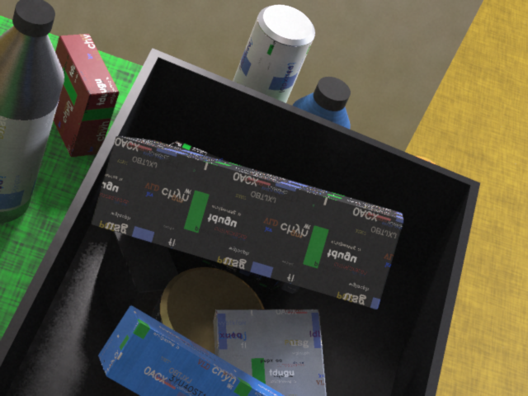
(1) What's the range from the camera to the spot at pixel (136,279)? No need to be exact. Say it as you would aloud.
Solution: One hundred fifteen centimetres.
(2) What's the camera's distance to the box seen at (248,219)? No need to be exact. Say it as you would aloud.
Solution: One hundred three centimetres.
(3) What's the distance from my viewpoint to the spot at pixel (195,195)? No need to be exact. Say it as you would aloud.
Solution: One hundred four centimetres.
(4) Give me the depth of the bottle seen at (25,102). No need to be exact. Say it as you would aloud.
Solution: One hundred thirteen centimetres.
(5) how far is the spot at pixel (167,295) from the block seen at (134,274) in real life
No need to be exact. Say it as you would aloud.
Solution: Five centimetres.
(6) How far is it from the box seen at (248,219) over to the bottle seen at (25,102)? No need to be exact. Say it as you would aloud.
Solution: Twenty-two centimetres.
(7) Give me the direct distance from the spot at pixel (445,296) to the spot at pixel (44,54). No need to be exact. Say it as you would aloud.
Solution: Thirty-six centimetres.
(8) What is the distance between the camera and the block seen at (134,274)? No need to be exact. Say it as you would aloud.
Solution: One hundred fifteen centimetres.
